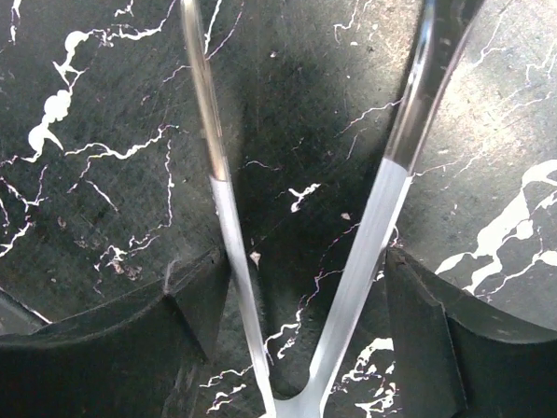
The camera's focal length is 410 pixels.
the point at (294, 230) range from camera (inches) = 7
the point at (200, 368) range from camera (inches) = 5
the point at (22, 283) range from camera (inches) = 8
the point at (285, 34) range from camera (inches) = 6
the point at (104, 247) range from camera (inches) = 7
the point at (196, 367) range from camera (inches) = 5
